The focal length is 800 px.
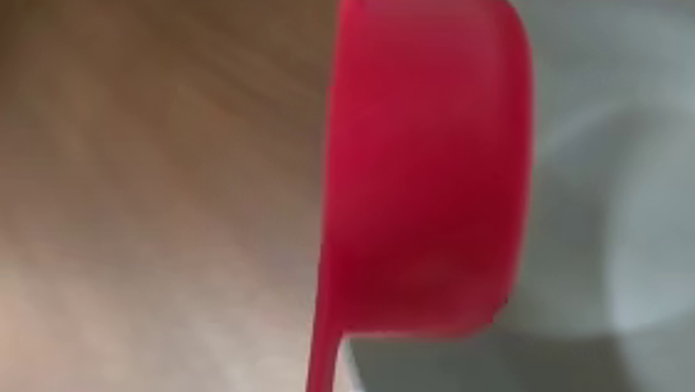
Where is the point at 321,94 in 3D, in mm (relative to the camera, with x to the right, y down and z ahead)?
(-13, -48, 380)

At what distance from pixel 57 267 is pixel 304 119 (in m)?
0.26

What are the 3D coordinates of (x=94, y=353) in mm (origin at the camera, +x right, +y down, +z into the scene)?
(-153, 96, 479)

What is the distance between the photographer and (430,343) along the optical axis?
0.21 meters

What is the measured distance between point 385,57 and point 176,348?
337 mm

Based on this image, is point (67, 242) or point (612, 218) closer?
point (612, 218)

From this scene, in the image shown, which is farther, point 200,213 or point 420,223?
point 200,213

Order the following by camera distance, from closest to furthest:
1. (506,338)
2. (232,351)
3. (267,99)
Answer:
(506,338), (232,351), (267,99)

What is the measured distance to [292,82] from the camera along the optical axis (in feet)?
1.31

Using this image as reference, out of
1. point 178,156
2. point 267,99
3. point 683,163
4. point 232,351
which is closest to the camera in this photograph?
point 683,163

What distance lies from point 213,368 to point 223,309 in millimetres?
29

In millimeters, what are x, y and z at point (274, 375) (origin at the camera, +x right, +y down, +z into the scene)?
(-32, 80, 353)

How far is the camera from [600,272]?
206 mm

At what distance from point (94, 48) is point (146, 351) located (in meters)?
0.26

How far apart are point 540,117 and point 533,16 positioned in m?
0.04

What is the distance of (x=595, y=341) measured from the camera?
202mm

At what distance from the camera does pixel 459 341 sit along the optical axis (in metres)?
0.22

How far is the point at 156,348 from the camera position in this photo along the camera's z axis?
16.98 inches

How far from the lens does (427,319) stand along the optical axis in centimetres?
11.0

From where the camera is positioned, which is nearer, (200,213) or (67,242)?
(200,213)

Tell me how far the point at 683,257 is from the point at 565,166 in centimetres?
4.3

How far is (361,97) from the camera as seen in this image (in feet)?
0.35

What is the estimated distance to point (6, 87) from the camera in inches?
28.49
